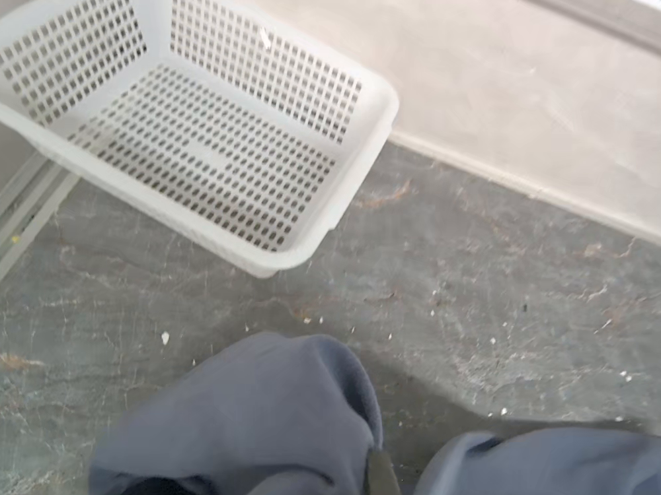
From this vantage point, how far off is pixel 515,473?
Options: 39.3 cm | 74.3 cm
39.3 cm
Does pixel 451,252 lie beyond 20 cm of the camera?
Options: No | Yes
Yes
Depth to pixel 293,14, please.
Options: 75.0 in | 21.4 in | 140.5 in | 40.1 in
21.4 in
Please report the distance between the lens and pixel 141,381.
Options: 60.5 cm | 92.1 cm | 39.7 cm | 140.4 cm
39.7 cm
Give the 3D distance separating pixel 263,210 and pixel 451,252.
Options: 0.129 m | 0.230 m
0.230 m
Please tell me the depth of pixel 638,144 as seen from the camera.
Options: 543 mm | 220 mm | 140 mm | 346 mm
543 mm
